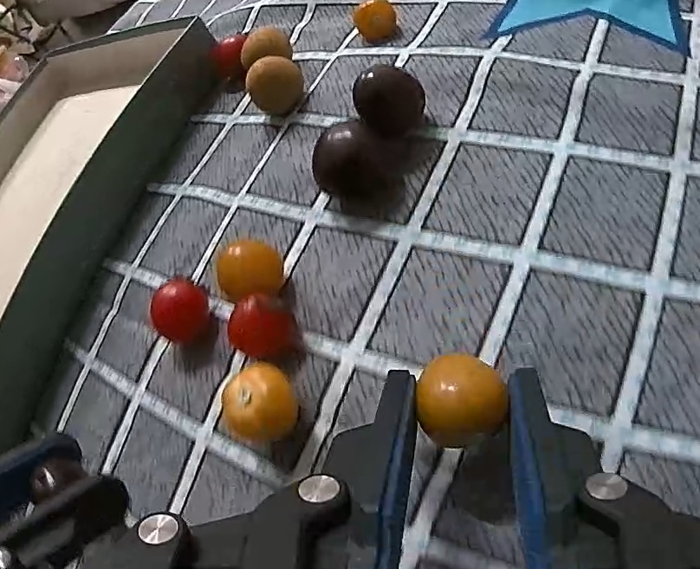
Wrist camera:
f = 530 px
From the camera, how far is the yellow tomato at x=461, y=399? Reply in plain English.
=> Roughly 0.111 m.
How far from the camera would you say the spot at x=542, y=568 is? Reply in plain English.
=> 0.066 m.
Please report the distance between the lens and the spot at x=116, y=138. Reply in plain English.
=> I'd say 0.228 m.
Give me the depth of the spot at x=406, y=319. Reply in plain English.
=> Looks like 0.158 m.
